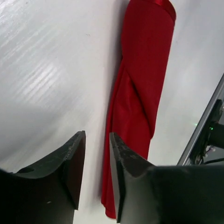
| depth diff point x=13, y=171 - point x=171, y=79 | -16.0 centimeters |
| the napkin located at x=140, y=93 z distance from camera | 20.1 centimeters |
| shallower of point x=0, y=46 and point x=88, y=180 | point x=0, y=46 |
